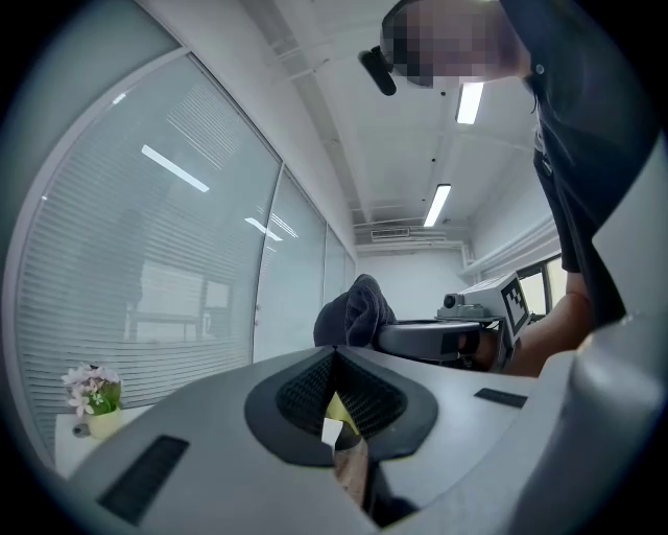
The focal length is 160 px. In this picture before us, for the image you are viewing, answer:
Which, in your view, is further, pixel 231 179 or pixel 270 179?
pixel 270 179

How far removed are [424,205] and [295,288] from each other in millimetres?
3066

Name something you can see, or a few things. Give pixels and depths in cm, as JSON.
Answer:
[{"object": "ceiling", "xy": [398, 136], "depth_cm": 163.5}]

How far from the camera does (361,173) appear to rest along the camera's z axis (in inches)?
89.19

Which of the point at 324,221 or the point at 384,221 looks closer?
the point at 324,221

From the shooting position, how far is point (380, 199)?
2903mm

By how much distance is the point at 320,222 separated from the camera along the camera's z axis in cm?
189.3

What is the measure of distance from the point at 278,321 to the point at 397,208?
3.14 metres

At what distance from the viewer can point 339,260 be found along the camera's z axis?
8.409 feet

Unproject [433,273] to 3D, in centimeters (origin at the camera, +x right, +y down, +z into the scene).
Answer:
(238.4, 7.2, 341.4)

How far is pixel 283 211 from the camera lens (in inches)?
46.25

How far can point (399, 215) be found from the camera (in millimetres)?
3289

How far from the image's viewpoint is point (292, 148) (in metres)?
1.24

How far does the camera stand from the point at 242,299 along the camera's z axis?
794mm

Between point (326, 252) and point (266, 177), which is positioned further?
point (326, 252)

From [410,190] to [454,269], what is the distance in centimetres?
220.0

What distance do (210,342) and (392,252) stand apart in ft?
12.84

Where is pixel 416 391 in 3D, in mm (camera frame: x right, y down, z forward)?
(41, 59, 61)
